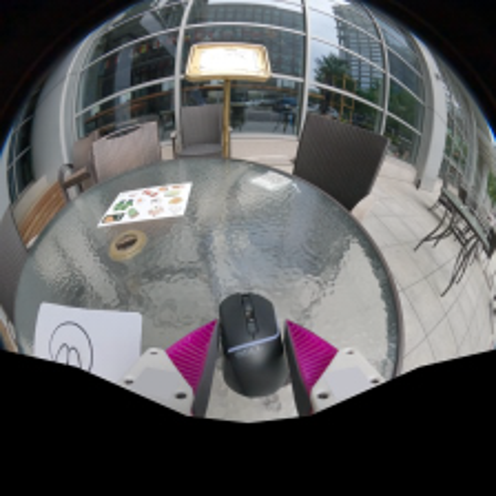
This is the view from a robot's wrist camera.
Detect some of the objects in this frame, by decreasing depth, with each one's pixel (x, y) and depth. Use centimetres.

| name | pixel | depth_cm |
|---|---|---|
| dark wicker chair | [200, 133] | 206.4 |
| dark wicker chair | [138, 145] | 100.3 |
| dark wicker chair | [344, 160] | 87.4 |
| white paper | [271, 180] | 48.7 |
| white paper | [164, 200] | 40.0 |
| black metal table | [295, 246] | 30.7 |

